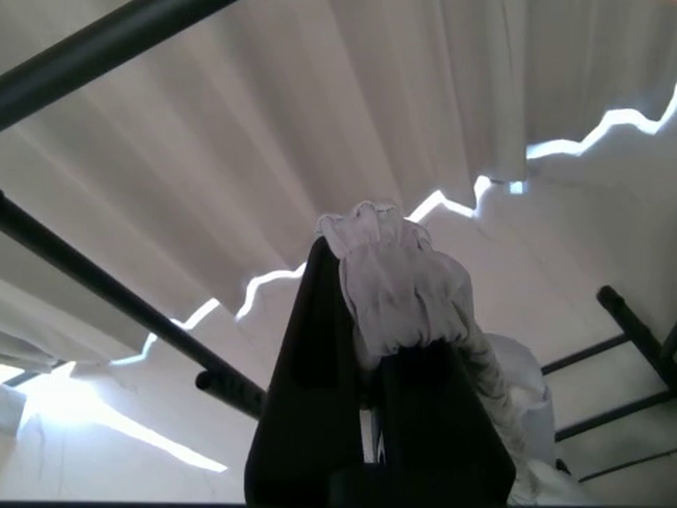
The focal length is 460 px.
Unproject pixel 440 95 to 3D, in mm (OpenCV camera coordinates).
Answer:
(250, -390, 1143)

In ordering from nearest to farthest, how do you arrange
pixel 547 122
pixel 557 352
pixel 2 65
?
pixel 2 65
pixel 557 352
pixel 547 122

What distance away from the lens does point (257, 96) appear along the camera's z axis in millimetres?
1010

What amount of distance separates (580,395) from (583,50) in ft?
2.765

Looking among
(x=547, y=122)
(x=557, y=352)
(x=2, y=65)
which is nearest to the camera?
(x=2, y=65)

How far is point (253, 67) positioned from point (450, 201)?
0.765 metres

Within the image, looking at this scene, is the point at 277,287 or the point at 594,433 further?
the point at 277,287

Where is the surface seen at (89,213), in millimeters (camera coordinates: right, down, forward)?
(-631, -102, 1120)

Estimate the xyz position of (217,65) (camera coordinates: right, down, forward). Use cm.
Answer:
(-25.0, -39.0, 93.4)

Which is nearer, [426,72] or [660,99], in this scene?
[426,72]

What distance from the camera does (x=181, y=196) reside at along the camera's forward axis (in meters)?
1.180

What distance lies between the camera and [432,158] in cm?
133.4

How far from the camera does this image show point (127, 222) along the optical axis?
3.794 feet

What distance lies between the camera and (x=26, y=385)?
160.6 cm

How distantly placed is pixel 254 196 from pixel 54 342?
0.851 metres

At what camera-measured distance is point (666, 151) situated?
1352mm

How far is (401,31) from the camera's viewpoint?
100.6 cm

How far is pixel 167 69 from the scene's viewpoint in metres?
0.908

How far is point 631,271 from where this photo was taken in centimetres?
120.2

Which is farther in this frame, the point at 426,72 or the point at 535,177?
the point at 535,177

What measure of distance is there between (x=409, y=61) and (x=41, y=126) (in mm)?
814

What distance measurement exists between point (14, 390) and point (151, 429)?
0.604 meters

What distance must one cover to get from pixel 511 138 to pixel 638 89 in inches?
16.17
